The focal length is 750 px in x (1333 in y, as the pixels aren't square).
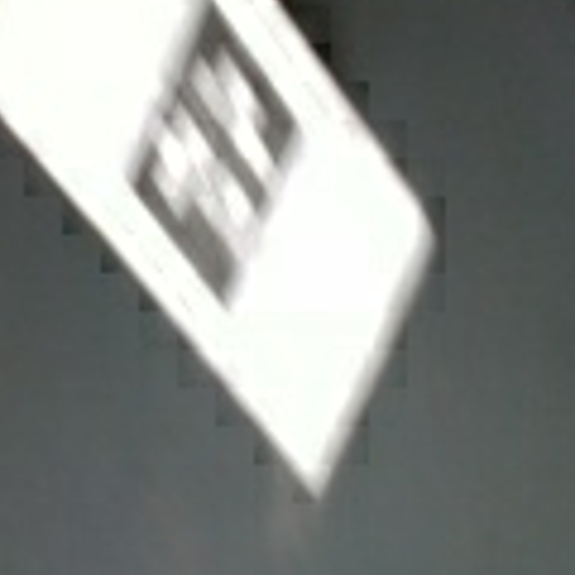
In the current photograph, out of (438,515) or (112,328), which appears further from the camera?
(438,515)

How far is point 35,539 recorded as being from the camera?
14.5 cm

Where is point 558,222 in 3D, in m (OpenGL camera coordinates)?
(0.056, 0.008, -0.162)

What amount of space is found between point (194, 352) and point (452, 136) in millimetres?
56

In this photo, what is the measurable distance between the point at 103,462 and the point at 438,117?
7.6cm

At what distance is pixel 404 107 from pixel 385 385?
0.033 metres

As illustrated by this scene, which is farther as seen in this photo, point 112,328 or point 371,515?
point 371,515

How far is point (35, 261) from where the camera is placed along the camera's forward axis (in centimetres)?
13.4

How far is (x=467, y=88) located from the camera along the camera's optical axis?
151mm

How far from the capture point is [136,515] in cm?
14.9

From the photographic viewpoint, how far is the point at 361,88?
0.474 ft

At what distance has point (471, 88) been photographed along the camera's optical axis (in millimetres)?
151

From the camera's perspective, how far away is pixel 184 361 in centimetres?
14.5

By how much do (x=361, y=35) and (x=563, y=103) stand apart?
4.4 cm

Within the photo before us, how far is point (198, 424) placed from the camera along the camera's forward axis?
0.489 feet

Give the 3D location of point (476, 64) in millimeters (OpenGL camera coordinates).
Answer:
(37, 25, -151)

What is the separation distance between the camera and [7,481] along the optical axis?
0.141 meters

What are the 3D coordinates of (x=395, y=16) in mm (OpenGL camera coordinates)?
(20, 29, -144)

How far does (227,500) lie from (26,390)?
4.2cm

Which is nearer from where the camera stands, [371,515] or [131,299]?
[131,299]
